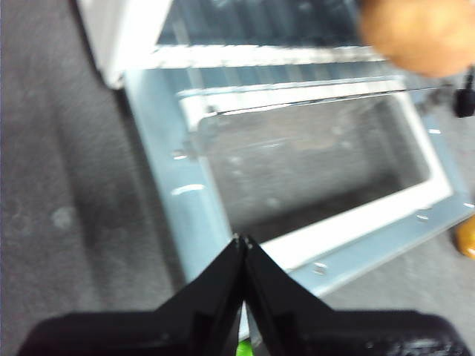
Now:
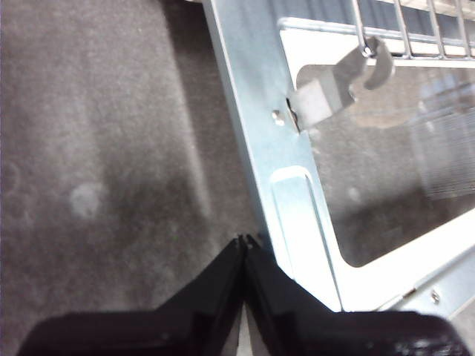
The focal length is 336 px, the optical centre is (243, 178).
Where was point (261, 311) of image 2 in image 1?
on the gripper
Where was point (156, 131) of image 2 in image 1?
[109, 170]
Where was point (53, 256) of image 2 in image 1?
[42, 253]
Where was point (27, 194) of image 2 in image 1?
[25, 216]
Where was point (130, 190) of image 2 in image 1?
[93, 210]
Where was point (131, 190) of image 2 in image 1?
[93, 209]
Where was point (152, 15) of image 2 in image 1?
[104, 96]
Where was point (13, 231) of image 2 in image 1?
[18, 238]
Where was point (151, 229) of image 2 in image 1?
[108, 234]
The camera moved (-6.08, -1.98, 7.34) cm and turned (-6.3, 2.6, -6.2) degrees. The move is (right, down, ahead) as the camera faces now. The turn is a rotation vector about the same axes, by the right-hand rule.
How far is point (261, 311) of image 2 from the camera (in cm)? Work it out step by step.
Match in image 1: it moves with the camera, so can't triangulate
Depth: about 8.5 cm
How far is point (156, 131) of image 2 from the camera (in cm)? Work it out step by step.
Match in image 1: (109, 170)
Lens distortion: small
With the camera's turn undone = (109, 170) rotated by (6.3, -2.6, 6.2) degrees = (93, 117)
Parallax in x = 93 - 156 = -63 px
Pixels from centre = 93 - 243 = -150 px
Depth = (focal length * move right - pixels from centre * move ahead) / parallax = (336 * (-6.08) - (-150) * 7.34) / (-63) = (-2042.88 - (-1101)) / (-63) = -941.88 / (-63) = 15.0 cm
